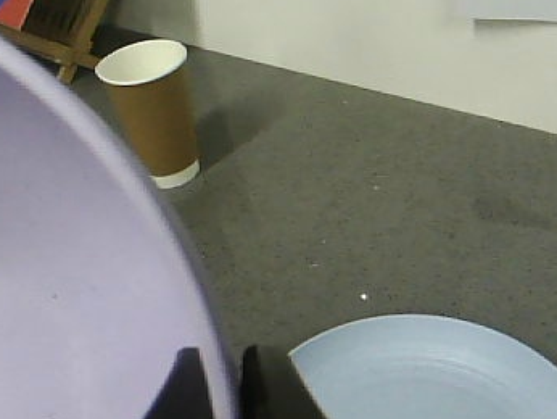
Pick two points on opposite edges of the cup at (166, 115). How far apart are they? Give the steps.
Physical size ≈ 14.5 cm
Opposite edges: (133, 44), (194, 176)
Size in the image = √((194 - 133)² + (176 - 44)²) = 145 px
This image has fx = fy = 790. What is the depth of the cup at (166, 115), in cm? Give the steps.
Depth = focal length · physical size / size in the image = 790 · 14.5 / 145 = 79.0 cm
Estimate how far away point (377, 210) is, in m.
0.719
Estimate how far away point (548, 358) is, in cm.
55.3
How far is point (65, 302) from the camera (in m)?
0.151
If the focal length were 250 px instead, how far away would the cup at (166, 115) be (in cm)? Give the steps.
Depth = focal length · physical size / size in the image = 250 · 14.5 / 145 = 25.0 cm
